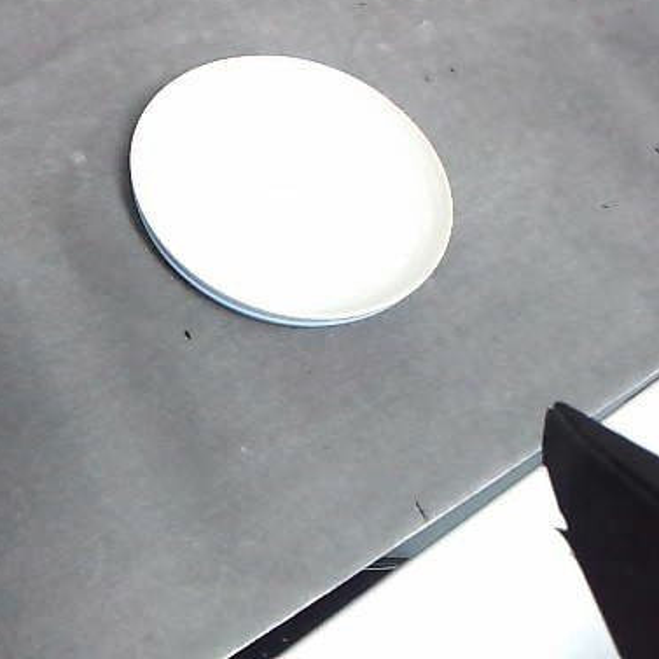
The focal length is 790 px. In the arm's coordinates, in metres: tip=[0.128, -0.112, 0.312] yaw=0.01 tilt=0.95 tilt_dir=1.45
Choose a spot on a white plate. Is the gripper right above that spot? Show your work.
White plate: pixel (291, 186)
Where the gripper would land: (149, 653)
Error right in the image ≈ 0.072 m
Error up in the image ≈ 0.265 m
Image right, in the arm's axes = (cos(yaw), sin(yaw)) = (cos(0.01), sin(0.01)) = (1.000, 0.010)
Image up, in the arm's axes = (-sin(yaw), cos(yaw)) = (-0.010, 1.000)
Move = error right · image right + error up · image up = 0.072 · (1.000, 0.010) + 0.265 · (-0.010, 1.000) = (0.069, 0.266) m
New position = tip + move = (0.128, -0.112) + (0.069, 0.266) = (0.197, 0.154) m
Length of the move = √(0.069² + 0.266²) = 0.275 m
Lined up (within 0.02 m)? 0.275 ≥ 0.02, so no
